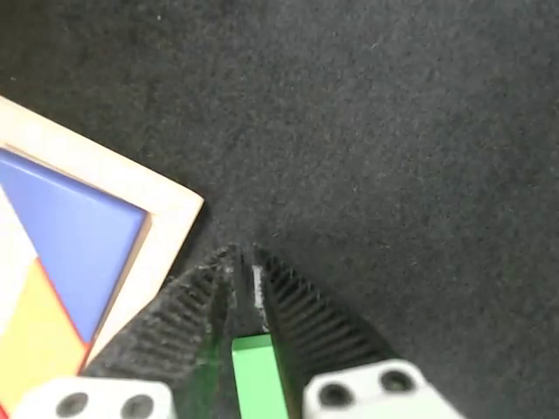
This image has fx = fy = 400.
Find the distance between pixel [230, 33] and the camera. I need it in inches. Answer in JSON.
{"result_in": 4.6}

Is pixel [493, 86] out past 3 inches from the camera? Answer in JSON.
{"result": true}

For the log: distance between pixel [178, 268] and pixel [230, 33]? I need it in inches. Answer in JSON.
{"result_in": 3.0}

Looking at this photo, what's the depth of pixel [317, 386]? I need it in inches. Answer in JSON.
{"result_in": 3.0}

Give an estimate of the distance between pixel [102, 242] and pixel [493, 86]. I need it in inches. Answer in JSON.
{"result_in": 5.2}

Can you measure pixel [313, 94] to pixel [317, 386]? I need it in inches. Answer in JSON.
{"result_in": 3.3}

